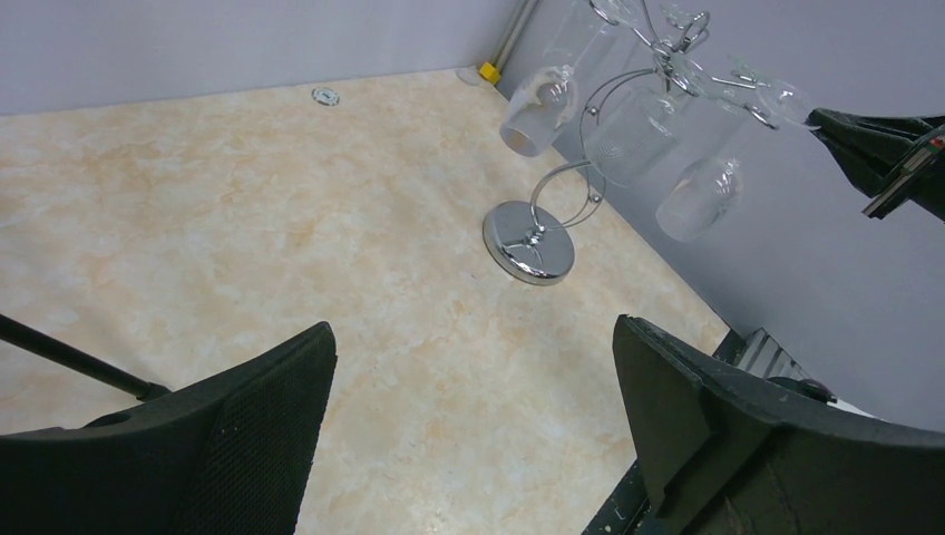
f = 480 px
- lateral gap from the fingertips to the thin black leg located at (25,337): Left: 11.3 inches
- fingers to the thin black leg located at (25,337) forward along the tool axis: 3.1 inches
